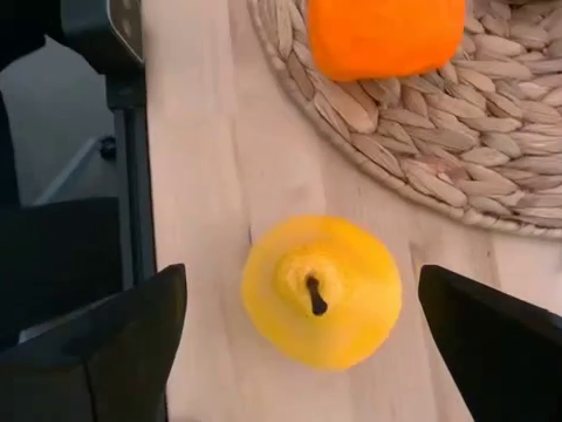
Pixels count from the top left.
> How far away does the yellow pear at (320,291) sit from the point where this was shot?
Close to 13.0 cm.
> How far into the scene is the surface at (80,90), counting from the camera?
It's 24.5 cm away.
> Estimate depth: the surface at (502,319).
Somewhere near 7.6 cm.
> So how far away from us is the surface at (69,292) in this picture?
Depth: 21.6 cm.
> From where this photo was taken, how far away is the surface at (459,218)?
It's about 22.0 cm away.
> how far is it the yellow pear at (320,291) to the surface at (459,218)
Around 12.9 cm, point to point.
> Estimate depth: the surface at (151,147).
Estimated at 23.1 cm.
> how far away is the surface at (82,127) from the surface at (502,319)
It's about 25.2 cm.
